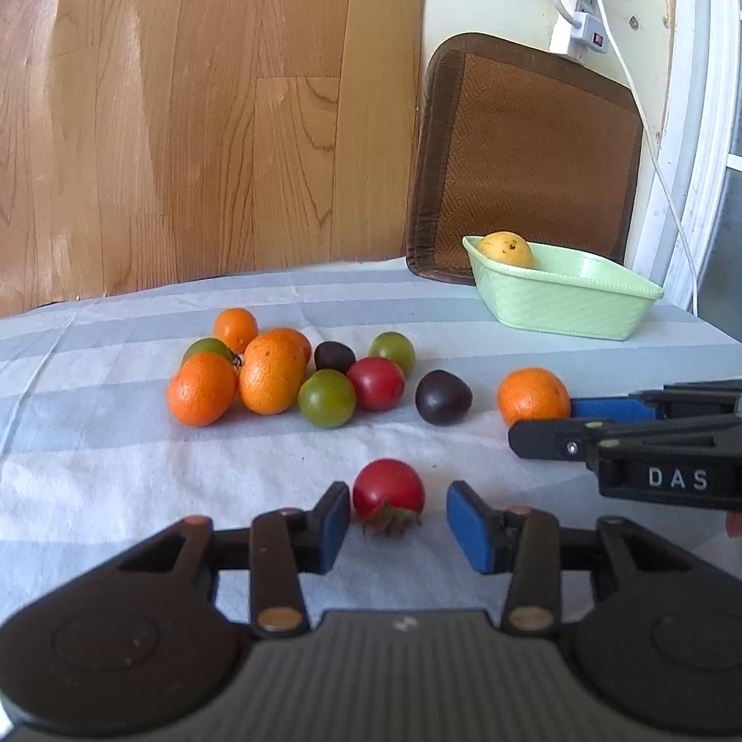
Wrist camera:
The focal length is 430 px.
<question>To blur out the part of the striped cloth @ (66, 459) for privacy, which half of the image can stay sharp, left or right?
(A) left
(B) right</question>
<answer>(B)</answer>
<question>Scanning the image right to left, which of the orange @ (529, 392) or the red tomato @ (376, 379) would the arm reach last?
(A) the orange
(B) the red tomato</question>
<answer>(B)</answer>
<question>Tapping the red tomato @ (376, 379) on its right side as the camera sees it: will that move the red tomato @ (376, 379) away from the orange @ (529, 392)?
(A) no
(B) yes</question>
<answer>(B)</answer>
